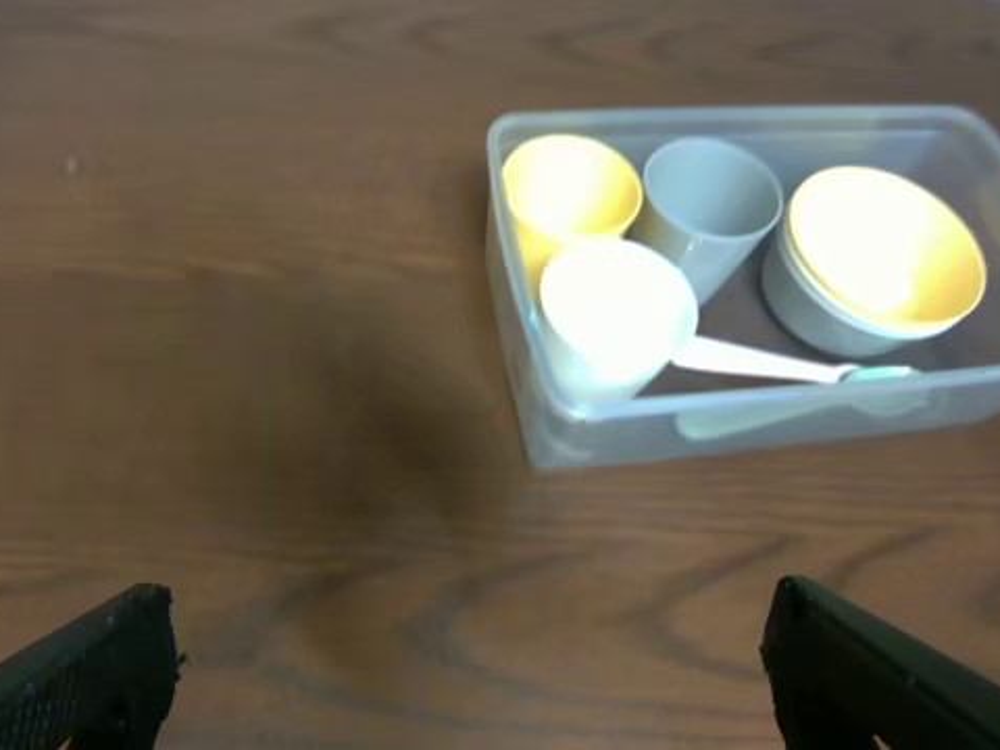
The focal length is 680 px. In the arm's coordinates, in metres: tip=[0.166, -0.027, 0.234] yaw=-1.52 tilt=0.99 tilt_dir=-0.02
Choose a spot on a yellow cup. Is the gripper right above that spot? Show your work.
Yellow cup: at (569, 178)
Where the gripper would land: (390, 720)
Gap right in the image ≈ 0.083 m
Gap up in the image ≈ 0.273 m
Image right, in the arm's axes = (cos(yaw), sin(yaw)) = (cos(-1.52), sin(-1.52)) = (0.051, -0.999)
Image up, in the arm's axes = (-sin(yaw), cos(yaw)) = (0.999, 0.051)
Move = gap right × image right + gap up × image up = 0.083 × (0.051, -0.999) + 0.273 × (0.999, 0.051) = (0.277, -0.069) m
Target = tip + move = (0.166, -0.027) + (0.277, -0.069) = (0.443, -0.096) m
Distance to move = √(0.277² + (-0.069)²) = 0.285 m
Lined up (within 0.02 m)? 0.285 ≥ 0.02, so no
